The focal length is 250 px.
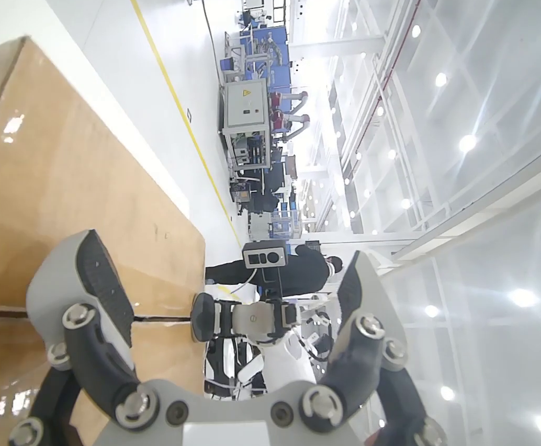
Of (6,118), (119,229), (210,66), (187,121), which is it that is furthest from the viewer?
(210,66)

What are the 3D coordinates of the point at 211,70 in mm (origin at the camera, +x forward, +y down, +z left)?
(3913, -2387, 916)

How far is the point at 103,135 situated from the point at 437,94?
5.642 meters

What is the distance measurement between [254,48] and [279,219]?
3.780 meters

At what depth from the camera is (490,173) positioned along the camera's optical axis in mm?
3691

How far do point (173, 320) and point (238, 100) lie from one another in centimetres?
475.6

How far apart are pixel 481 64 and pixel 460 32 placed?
27.39 inches

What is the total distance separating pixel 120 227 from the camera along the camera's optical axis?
6.59 inches

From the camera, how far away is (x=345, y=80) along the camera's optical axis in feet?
20.950

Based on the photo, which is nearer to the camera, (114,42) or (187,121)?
(114,42)

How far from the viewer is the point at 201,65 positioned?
10.970ft

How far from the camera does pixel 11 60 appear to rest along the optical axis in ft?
0.301

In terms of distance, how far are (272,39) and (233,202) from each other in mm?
3636

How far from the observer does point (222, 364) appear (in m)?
2.576

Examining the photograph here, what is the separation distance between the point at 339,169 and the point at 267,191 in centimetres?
226.8

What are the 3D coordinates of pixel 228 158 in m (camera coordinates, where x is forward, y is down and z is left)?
(4.801, -1.231, 0.807)

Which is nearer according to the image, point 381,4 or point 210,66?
point 210,66

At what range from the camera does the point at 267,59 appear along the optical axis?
538.1 centimetres

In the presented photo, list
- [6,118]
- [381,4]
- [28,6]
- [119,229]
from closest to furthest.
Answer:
[6,118], [119,229], [28,6], [381,4]

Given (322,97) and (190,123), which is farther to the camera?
(322,97)

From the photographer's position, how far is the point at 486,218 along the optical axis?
3.730m

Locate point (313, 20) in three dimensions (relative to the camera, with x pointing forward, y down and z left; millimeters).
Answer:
(5857, -4566, -978)

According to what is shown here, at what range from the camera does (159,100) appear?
2041 millimetres
